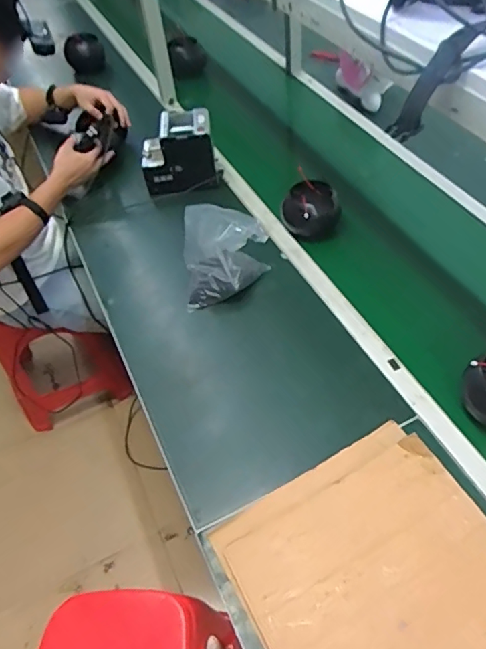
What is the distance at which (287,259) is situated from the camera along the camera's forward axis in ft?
3.655

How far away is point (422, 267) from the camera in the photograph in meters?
1.287

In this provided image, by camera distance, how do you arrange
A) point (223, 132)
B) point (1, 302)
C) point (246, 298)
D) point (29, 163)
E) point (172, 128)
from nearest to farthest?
1. point (246, 298)
2. point (172, 128)
3. point (1, 302)
4. point (29, 163)
5. point (223, 132)

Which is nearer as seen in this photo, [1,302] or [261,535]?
[261,535]

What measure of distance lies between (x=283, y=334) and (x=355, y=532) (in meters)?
0.402

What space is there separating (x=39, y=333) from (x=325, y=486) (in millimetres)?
1063

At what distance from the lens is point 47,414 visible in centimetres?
172.9

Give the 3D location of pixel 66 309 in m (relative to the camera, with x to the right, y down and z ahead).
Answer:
(-0.470, -0.038, 1.420)

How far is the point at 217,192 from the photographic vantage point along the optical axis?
4.108ft

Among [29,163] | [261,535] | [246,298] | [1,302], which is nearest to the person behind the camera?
[261,535]

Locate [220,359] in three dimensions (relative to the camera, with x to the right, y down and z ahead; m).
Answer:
(-0.040, 0.067, 0.968)

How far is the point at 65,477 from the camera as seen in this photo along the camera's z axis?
169.5 centimetres

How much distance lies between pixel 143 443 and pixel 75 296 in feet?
1.868

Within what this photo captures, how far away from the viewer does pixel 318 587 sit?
2.147 feet

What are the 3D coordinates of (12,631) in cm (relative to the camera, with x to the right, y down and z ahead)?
(-59.4, 79.7, 134.0)

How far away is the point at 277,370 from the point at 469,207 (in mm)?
537

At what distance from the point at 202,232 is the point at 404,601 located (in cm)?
72.4

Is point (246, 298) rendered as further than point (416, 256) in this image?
No

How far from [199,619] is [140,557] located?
0.504m

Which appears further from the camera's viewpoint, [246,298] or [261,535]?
[246,298]

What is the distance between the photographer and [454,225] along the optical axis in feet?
5.415

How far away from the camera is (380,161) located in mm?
1786

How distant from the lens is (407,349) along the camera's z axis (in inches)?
52.35
